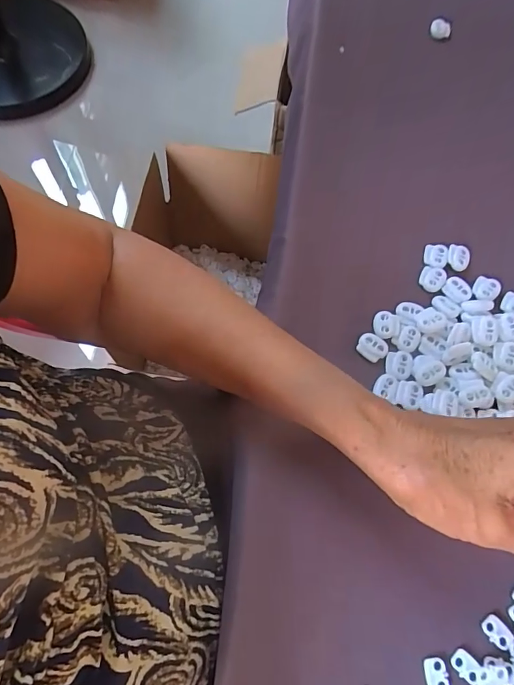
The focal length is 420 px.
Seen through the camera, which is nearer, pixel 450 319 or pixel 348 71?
pixel 450 319

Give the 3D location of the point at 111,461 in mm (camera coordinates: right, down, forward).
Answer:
(-95, 78, 261)

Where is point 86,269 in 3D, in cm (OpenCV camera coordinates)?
(-10.4, -4.3, 25.1)

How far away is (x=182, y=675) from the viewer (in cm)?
23.6

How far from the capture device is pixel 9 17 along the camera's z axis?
1.187 metres

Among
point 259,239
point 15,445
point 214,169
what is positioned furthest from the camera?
point 259,239

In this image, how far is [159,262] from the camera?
0.285m

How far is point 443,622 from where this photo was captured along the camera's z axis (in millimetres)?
253

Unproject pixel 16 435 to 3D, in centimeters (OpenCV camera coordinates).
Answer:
(-10.5, 4.1, 17.4)

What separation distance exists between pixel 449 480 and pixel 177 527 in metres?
0.168

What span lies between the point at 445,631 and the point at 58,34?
151.6 cm

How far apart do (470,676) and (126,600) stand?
0.207 meters

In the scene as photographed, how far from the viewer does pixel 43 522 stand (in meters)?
0.177

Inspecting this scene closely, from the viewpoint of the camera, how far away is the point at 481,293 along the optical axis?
34.7 cm

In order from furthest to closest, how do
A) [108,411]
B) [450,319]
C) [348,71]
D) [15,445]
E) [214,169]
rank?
[214,169], [348,71], [450,319], [108,411], [15,445]

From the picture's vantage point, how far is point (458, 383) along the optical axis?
31.0 centimetres

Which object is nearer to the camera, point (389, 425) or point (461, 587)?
point (389, 425)

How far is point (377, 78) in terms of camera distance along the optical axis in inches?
25.16

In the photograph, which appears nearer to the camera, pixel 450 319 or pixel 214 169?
pixel 450 319

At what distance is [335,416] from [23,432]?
0.504 ft

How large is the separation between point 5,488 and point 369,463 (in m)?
0.169

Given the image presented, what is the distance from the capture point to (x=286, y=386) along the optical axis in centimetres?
24.0

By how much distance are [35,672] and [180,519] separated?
0.116 m
